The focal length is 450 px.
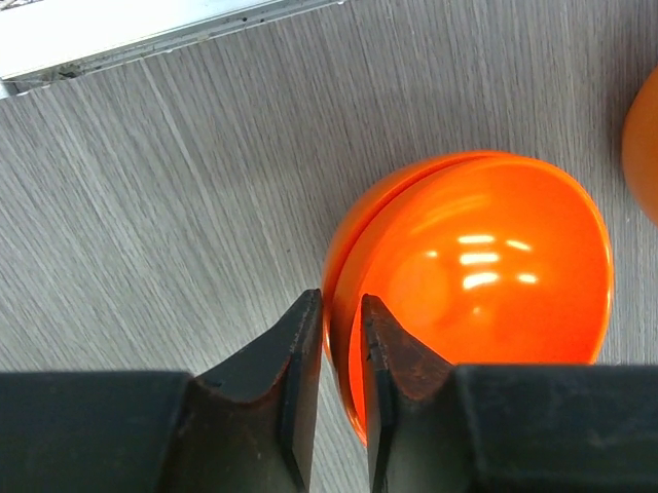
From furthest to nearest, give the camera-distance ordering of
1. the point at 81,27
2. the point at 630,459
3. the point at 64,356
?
the point at 64,356 → the point at 81,27 → the point at 630,459

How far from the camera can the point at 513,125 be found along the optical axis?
20.8cm

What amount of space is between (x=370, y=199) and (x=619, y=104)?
16.1 cm

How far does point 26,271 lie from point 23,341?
3.2cm

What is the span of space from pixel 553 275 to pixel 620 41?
0.415 ft

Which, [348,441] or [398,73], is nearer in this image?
[398,73]

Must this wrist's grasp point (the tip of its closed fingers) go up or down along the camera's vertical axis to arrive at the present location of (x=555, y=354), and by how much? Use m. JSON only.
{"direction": "down", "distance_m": 0.024}

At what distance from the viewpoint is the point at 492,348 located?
0.598ft

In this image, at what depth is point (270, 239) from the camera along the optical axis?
200 millimetres

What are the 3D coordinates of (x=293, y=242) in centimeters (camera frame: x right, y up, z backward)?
(-1.6, 0.2, -20.3)

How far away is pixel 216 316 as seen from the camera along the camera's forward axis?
20.6cm

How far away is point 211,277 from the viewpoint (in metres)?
0.20

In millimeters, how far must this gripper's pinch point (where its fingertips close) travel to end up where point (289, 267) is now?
62

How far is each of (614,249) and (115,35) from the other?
0.882 feet

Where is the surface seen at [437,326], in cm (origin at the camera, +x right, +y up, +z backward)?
(4.5, -3.3, -18.4)

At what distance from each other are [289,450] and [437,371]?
0.03m

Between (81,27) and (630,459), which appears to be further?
(81,27)

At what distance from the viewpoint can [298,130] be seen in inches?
7.39

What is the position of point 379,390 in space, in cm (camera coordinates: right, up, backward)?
(0.9, -2.4, -7.3)

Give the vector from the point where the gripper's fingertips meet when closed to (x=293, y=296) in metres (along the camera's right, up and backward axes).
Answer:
(-0.020, -0.005, -0.062)

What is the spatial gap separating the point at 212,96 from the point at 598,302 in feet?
0.56

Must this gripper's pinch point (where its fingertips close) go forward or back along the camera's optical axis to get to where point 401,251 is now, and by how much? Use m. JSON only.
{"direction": "forward", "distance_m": 0.021}

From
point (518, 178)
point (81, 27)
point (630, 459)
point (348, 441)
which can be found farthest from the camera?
point (348, 441)

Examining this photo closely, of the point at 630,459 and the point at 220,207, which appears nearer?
the point at 630,459

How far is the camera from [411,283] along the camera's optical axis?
17.7 centimetres

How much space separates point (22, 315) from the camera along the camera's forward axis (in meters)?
0.19

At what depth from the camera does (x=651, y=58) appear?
0.21 meters
